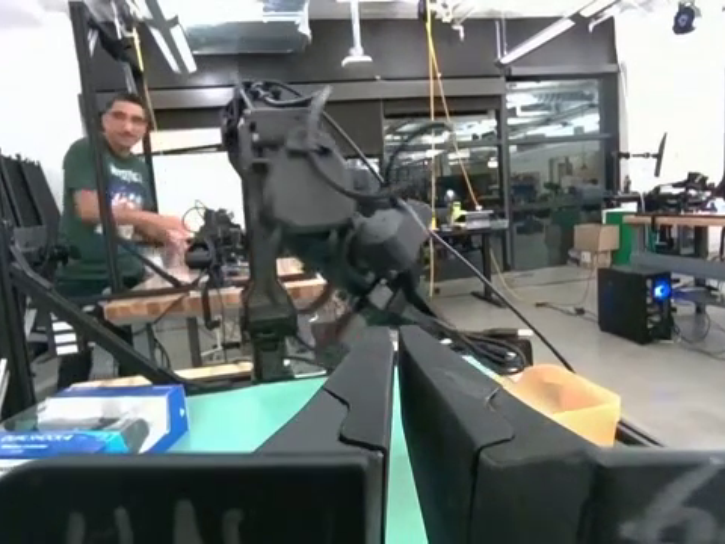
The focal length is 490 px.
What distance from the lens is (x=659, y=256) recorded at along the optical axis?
11.154ft

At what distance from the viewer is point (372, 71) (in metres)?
4.656

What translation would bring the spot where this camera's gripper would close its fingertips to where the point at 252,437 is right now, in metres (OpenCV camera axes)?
(-0.143, 0.184, 0.485)

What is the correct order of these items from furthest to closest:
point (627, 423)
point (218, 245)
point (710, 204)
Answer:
point (710, 204)
point (218, 245)
point (627, 423)

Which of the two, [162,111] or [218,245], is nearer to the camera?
[218,245]

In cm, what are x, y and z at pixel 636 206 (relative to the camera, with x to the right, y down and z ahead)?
(215.4, -51.6, 383.6)

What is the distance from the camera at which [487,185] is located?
4999 mm

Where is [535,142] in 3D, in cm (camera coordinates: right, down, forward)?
(178.1, -133.1, 502.8)

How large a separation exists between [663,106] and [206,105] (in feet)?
13.869

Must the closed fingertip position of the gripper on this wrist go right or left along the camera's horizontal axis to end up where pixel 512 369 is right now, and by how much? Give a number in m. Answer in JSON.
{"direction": "right", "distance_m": 0.222}

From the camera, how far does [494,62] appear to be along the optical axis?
4.812m

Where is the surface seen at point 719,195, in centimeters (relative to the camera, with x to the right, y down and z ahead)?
(240.5, -51.3, 327.9)

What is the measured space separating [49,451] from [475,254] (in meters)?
4.748

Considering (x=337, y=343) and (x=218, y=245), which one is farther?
(x=218, y=245)

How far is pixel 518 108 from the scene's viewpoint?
4.949 metres

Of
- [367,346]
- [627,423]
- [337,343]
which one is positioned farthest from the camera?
[627,423]

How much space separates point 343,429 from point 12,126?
4.371 metres

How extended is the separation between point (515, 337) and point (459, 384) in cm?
79.1

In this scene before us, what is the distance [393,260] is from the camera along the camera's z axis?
41.4 centimetres

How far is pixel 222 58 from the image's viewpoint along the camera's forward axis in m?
4.445

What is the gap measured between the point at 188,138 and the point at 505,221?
3110 mm

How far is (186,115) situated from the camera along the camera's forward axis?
4.478 metres

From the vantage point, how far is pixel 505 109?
4.929 meters

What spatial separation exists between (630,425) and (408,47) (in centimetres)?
476.0

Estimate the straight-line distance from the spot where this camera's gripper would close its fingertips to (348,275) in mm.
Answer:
327

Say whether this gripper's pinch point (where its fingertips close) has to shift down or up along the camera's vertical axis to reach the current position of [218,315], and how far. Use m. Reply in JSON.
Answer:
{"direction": "down", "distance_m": 0.131}

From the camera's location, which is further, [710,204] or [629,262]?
[629,262]
